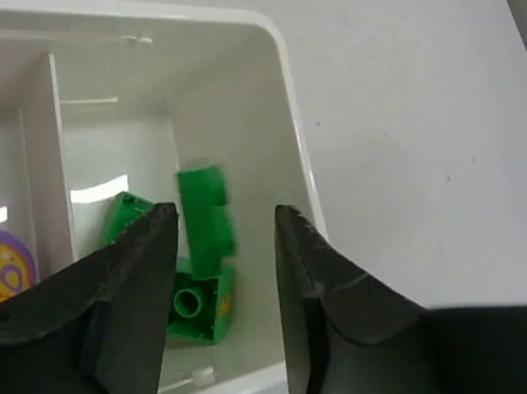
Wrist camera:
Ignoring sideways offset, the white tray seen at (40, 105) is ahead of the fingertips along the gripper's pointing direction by 71 millimetres.
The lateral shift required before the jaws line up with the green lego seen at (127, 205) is 54 millimetres left.
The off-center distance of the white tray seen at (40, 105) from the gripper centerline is 78 millimetres left.
